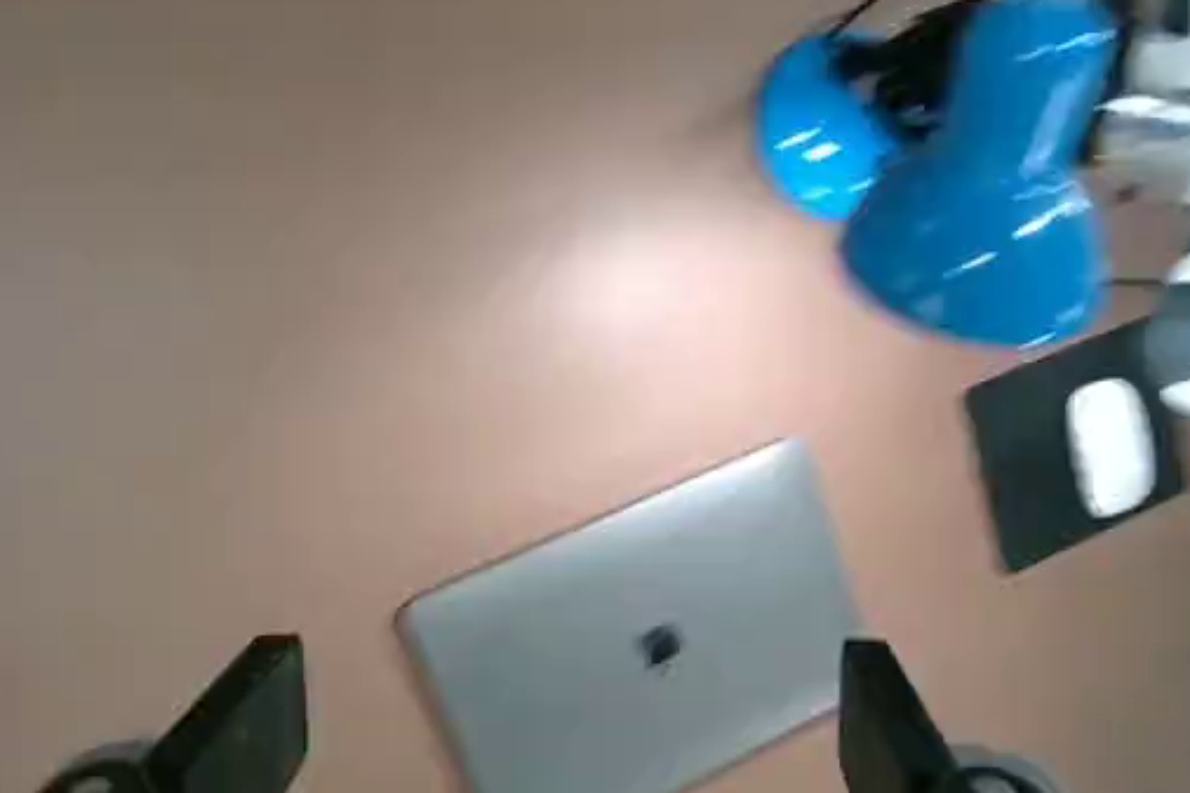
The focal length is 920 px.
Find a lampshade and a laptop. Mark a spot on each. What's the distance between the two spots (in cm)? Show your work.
Lampshade: at (977, 238), depth ≈ 34.4 cm
Laptop: at (619, 660), depth ≈ 63.3 cm
Difference in the image plane ≈ 29.0 cm
Depth difference = 63.3 − 34.4 = 28.9 cm
Distance = √(difference in the image plane² + depth difference²) = √(29.0² + 28.9²) = 40.9 cm
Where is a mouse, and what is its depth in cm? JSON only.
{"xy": [1111, 448], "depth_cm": 74.7}
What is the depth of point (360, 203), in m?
0.575
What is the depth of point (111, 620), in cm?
55.1
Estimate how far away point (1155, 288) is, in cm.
75.9
